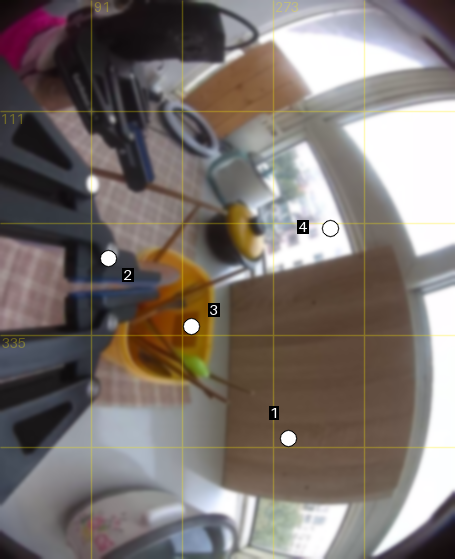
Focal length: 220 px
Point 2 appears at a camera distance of 8 cm.
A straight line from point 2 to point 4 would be 64 cm long.
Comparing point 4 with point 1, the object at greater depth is point 4.
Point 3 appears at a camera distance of 29 cm.
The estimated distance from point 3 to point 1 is 32 cm.
